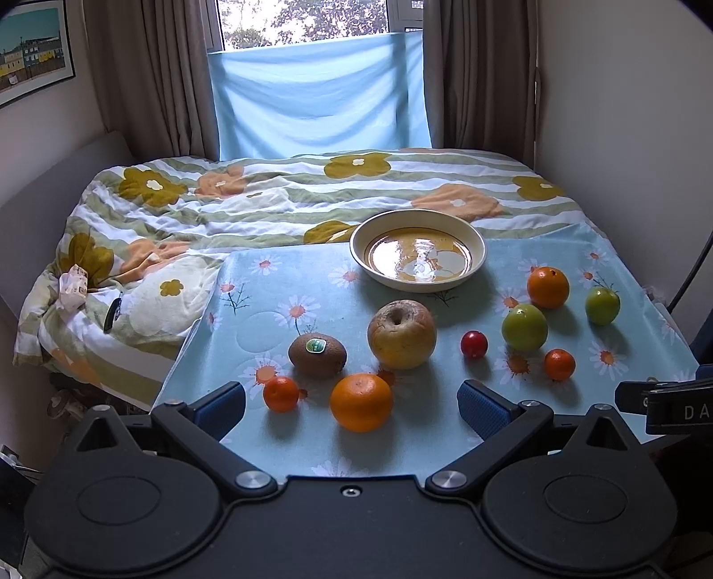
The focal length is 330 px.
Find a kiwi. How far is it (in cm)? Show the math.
Pixel: (315, 354)
Edges: (289, 347), (345, 363)
Apparent size = sqrt((345 - 289)^2 + (363 - 347)^2) = 58 px
True size: about 6.3 cm
Depth = focal length * true size / apparent size = 330 * 6.3 / 58 = 35.8 cm
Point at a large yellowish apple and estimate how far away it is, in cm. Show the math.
Pixel: (402, 330)
Edges: (371, 350), (433, 320)
Apparent size = sqrt((433 - 371)^2 + (350 - 320)^2) = 69 px
True size: about 6.9 cm
Depth = focal length * true size / apparent size = 330 * 6.9 / 69 = 33.0 cm
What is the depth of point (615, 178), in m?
0.83
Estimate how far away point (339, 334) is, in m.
0.40
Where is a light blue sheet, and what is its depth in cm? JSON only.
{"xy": [342, 93], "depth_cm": 144.2}
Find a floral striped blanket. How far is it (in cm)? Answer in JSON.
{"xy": [152, 232], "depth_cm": 102.1}
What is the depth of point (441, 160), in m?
1.22
